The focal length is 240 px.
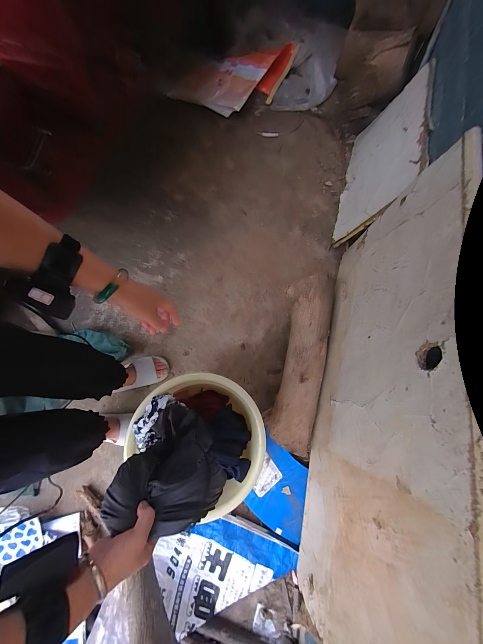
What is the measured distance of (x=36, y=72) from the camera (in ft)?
2.63

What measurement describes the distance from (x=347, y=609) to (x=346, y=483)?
0.692 ft

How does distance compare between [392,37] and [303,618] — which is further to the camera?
[392,37]

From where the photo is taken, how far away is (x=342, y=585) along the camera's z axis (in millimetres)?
505

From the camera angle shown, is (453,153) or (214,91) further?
(214,91)

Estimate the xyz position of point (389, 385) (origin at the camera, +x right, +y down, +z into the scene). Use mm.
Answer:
(332, 142, 542)

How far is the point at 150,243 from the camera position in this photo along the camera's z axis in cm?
113.5

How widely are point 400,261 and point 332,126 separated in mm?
1046

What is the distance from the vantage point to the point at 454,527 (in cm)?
33.7

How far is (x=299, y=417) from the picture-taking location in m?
0.80

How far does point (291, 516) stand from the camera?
0.79 meters

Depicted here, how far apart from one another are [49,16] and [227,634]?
1831 millimetres

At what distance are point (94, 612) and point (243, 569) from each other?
1.412 ft

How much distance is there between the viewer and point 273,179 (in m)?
1.23

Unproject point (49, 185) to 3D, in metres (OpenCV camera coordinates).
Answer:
(-0.771, -0.547, 0.966)

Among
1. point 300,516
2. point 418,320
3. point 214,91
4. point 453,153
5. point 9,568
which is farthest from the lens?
point 214,91

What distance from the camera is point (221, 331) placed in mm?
1009

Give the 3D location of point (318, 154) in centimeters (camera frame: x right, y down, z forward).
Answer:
(39.6, -86.0, 124.1)

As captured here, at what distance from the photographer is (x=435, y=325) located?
18.54 inches

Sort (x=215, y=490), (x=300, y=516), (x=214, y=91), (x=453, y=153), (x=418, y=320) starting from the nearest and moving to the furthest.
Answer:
1. (x=215, y=490)
2. (x=418, y=320)
3. (x=453, y=153)
4. (x=300, y=516)
5. (x=214, y=91)

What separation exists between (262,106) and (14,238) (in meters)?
1.50

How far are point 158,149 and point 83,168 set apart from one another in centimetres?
49.4

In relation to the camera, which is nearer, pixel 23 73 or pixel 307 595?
pixel 307 595
